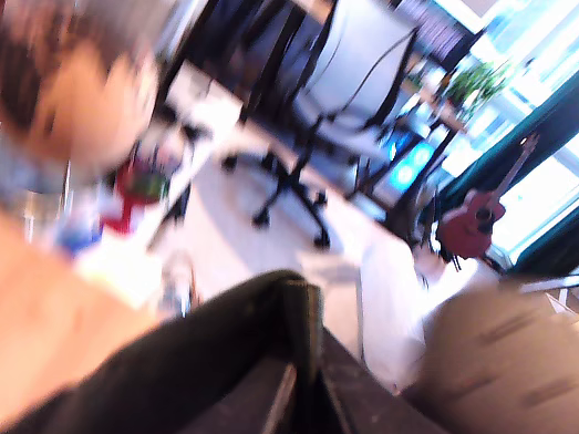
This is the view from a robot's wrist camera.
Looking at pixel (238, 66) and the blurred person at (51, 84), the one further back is pixel (238, 66).
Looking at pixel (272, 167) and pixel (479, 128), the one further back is pixel (479, 128).
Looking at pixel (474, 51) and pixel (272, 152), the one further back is pixel (474, 51).
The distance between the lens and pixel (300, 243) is 2.8 m.
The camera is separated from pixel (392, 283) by 2.6 m.
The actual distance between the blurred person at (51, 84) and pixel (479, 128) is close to 4.3 m.
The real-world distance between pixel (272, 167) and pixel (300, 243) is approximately 0.5 m.
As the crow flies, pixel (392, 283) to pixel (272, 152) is 1.1 m.
